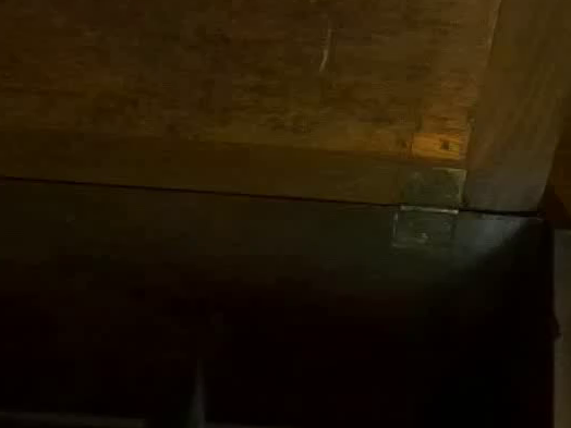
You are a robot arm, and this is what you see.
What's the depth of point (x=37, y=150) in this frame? Approximately 55.4 centimetres
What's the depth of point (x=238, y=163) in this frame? Approximately 56.1 centimetres
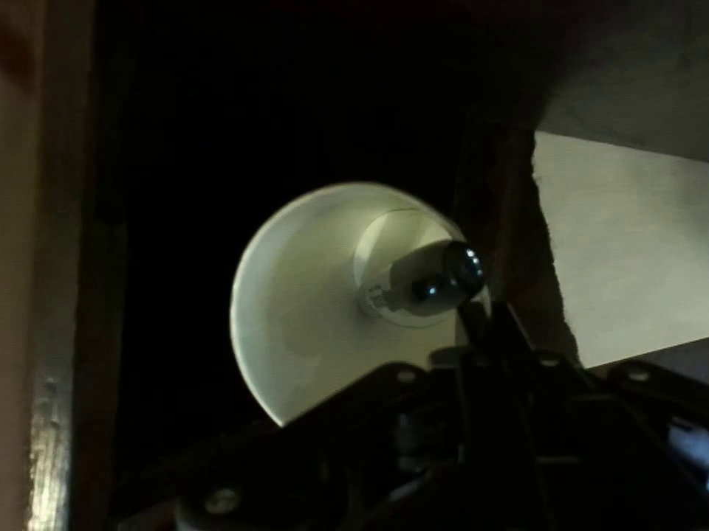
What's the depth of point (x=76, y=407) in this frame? Approximately 12.4 centimetres
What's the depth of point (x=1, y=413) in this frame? Approximately 12.7 centimetres
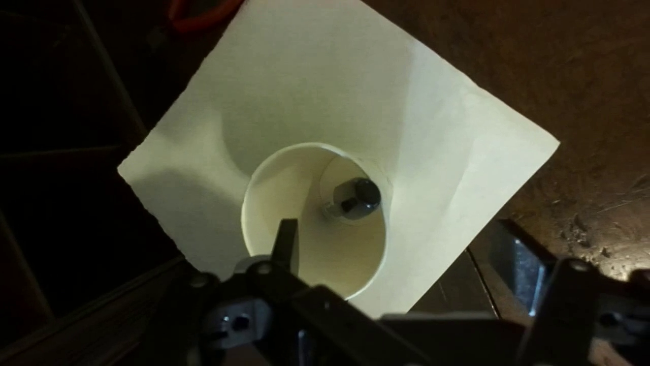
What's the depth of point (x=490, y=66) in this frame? Approximately 26.8 centimetres
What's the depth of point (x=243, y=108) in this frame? Approximately 32.4 centimetres
